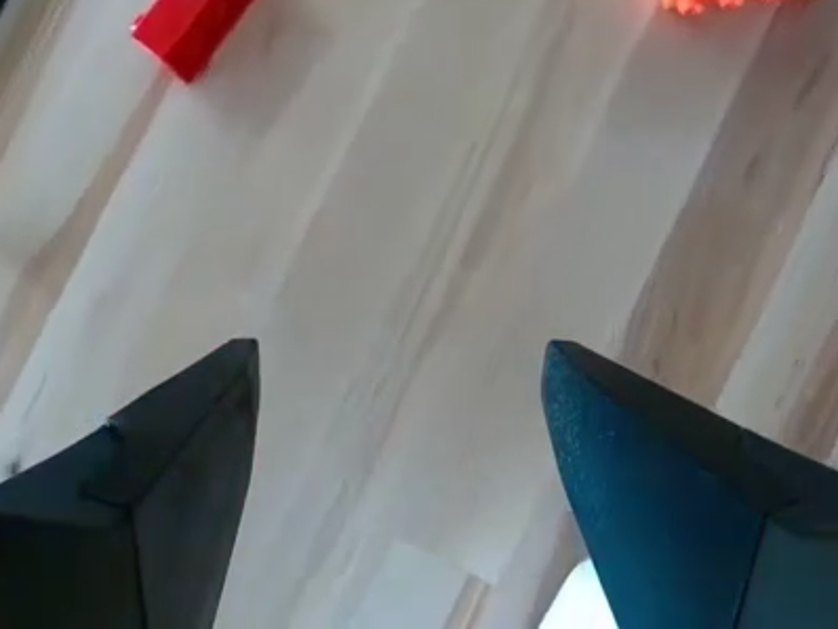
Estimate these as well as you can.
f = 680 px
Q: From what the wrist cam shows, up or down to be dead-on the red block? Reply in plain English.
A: That's a move up.
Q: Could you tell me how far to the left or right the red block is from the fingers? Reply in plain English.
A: Looks like 7.1cm left.
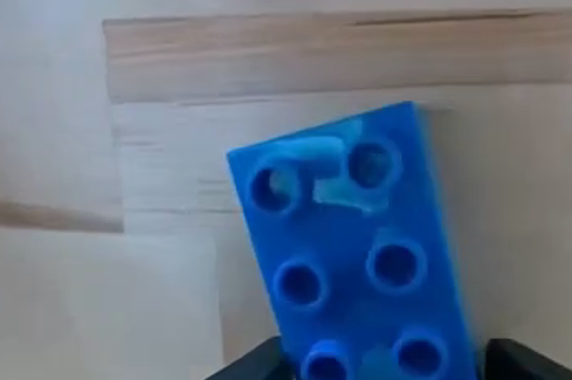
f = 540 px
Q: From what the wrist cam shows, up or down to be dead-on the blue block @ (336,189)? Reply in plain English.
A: That's a move up.
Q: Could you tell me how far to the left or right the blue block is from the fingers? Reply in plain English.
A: Looks like 1.3cm left.
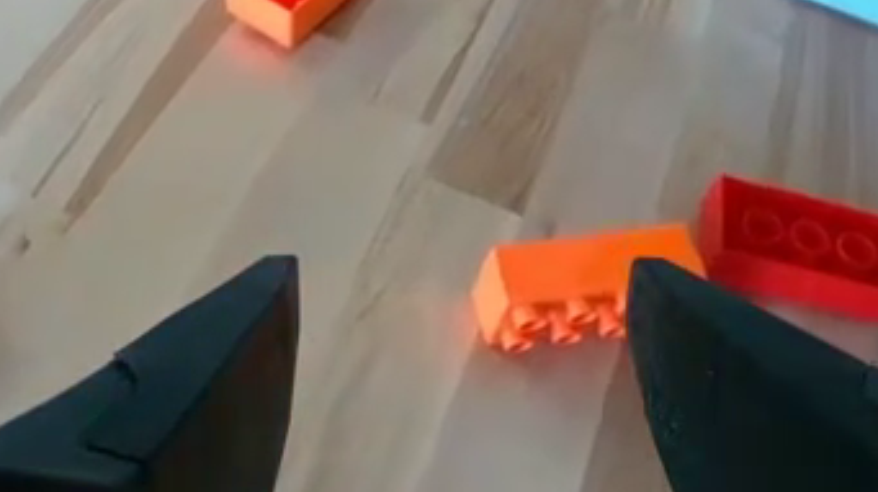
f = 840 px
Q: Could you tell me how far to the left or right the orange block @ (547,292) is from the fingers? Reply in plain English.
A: Looks like 3.2cm right.
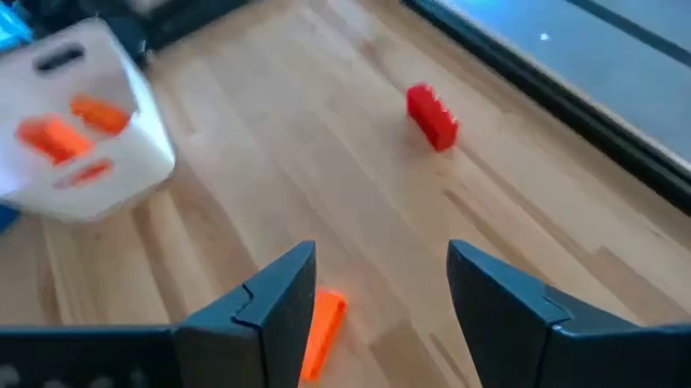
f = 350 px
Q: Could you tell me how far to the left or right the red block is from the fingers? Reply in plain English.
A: Looks like 6.4cm right.
